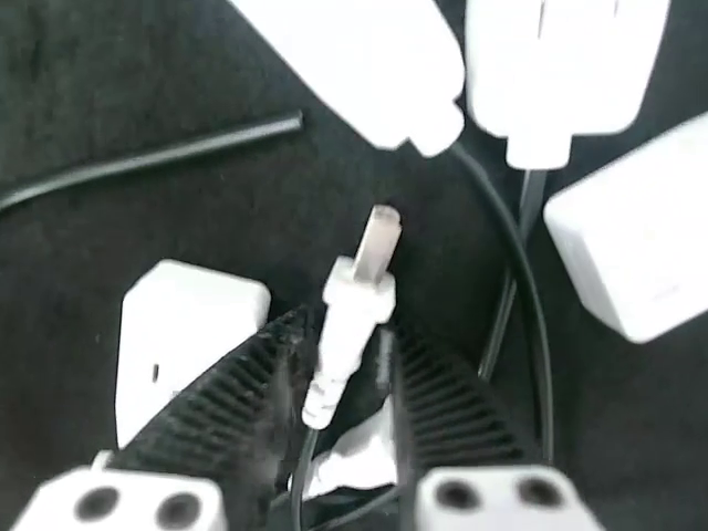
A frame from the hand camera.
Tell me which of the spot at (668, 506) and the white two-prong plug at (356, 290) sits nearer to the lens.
The white two-prong plug at (356, 290)
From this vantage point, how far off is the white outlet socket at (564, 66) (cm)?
8.9 cm
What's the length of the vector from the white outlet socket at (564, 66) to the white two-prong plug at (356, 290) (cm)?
5.6 cm
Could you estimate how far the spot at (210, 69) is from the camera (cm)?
10.6 cm
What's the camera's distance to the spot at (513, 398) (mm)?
133 mm
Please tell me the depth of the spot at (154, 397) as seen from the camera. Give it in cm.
11.7 cm
